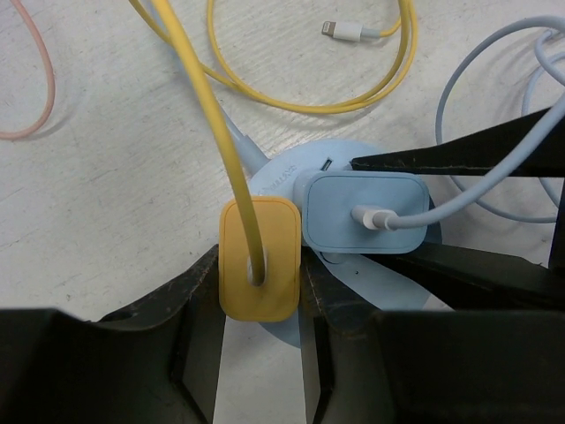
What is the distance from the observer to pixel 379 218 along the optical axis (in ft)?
0.32

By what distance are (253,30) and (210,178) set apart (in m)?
0.08

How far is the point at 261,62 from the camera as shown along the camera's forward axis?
0.18m

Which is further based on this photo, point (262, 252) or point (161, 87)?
point (161, 87)

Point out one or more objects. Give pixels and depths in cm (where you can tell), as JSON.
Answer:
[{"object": "pale-blue cable", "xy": [451, 80]}, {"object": "white table", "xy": [106, 160], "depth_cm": 18.2}, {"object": "yellow plug", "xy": [259, 256], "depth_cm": 10.8}, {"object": "yellow cable", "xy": [309, 106]}, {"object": "blue plug", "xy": [366, 212], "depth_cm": 10.3}]

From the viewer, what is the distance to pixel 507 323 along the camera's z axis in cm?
3.3

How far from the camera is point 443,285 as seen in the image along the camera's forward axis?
0.360 feet

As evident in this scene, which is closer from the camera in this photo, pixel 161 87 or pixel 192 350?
pixel 192 350

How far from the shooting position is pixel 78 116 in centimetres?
18.0

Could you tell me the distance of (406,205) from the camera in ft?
0.38

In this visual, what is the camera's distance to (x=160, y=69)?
0.18 metres

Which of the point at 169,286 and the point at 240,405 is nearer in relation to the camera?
the point at 169,286

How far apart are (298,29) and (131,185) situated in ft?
0.40

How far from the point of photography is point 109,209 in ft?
0.60

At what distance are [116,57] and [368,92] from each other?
13.5 centimetres

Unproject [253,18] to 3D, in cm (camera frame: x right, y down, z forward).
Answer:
(-1.2, -10.5, 18.3)

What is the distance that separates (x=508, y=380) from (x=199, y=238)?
167 mm

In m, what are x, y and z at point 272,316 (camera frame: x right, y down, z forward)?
(-0.001, 0.034, 0.117)
